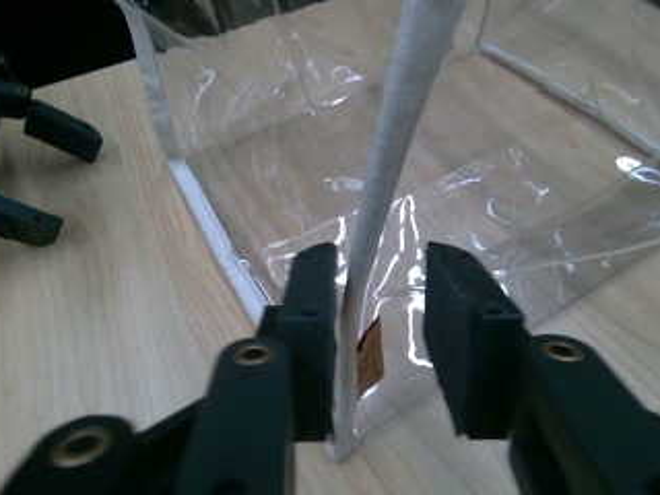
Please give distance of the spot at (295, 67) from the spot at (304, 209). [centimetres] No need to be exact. roughly 14 centimetres
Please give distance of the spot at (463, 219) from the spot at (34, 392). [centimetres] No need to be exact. roughly 22 centimetres
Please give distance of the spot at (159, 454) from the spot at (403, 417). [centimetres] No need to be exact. roughly 13 centimetres
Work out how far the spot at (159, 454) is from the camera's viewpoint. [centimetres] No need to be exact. roughly 6 centimetres
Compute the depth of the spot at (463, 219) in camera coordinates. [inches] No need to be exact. roughly 9 inches
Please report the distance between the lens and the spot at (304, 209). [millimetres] roughly 248 millimetres
